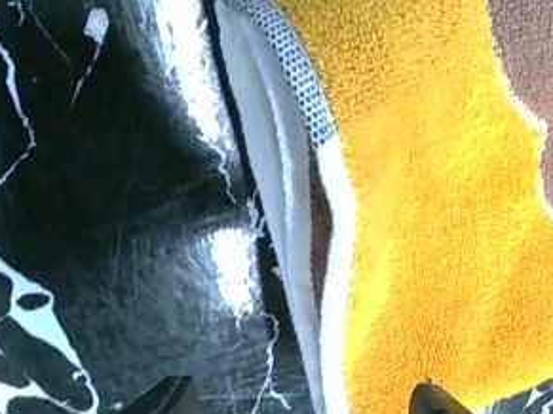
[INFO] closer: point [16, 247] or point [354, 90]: point [354, 90]
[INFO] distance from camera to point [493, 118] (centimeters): 17.6
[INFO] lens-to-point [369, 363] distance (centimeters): 18.2
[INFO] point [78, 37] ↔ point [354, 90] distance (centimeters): 6.1
